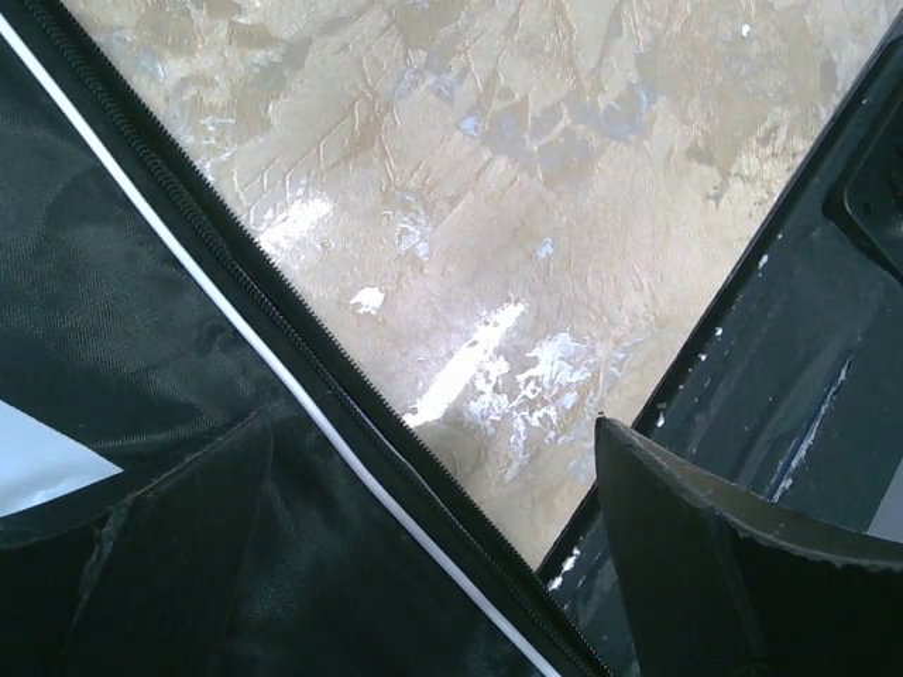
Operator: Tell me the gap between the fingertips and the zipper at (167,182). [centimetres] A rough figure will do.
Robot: approximately 11 cm
